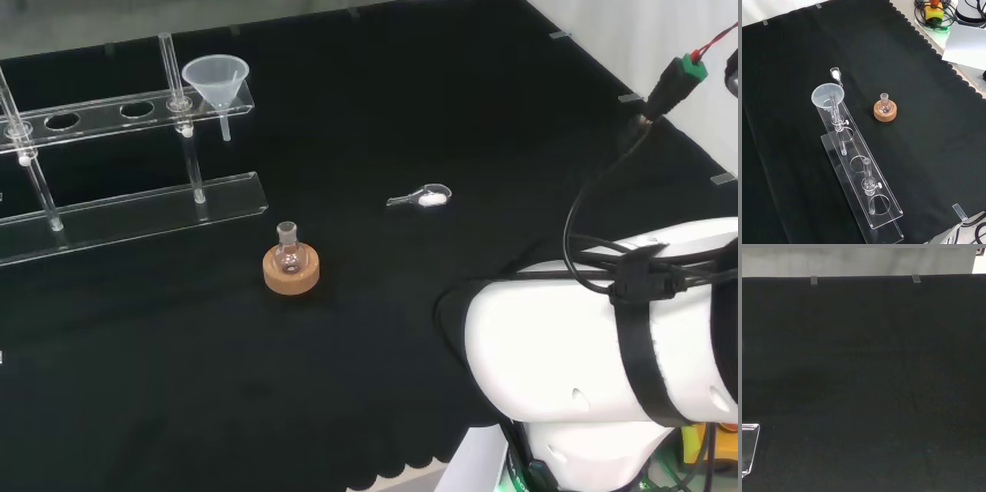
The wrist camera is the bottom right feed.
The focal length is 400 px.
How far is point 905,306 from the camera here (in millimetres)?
958

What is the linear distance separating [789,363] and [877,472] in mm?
296

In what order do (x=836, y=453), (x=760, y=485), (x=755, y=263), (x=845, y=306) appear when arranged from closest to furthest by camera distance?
1. (x=760, y=485)
2. (x=836, y=453)
3. (x=845, y=306)
4. (x=755, y=263)

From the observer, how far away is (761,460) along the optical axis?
59.5 cm

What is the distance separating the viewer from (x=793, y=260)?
3.833 ft

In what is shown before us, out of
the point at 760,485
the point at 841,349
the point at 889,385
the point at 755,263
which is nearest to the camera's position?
the point at 760,485

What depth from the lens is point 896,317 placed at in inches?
36.15

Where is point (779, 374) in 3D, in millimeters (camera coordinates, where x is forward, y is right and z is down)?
(748, -161, 9)

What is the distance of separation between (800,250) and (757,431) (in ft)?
2.252

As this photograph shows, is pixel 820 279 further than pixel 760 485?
Yes

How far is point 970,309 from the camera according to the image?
3.136 ft

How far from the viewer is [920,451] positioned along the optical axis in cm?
62.5

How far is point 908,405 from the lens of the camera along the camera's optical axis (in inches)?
27.60

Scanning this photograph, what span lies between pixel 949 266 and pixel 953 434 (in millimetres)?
762

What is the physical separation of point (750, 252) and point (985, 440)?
841mm

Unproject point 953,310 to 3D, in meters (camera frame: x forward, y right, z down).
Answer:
(0.948, 0.210, -0.139)

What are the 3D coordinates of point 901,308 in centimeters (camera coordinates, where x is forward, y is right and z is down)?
(94.9, 8.9, -14.7)

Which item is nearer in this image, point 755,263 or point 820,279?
point 820,279

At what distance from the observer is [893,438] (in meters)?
0.640

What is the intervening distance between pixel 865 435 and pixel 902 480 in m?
0.097

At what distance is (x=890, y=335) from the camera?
2.824 feet

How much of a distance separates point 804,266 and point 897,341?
490mm

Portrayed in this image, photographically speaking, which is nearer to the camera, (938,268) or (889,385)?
(889,385)
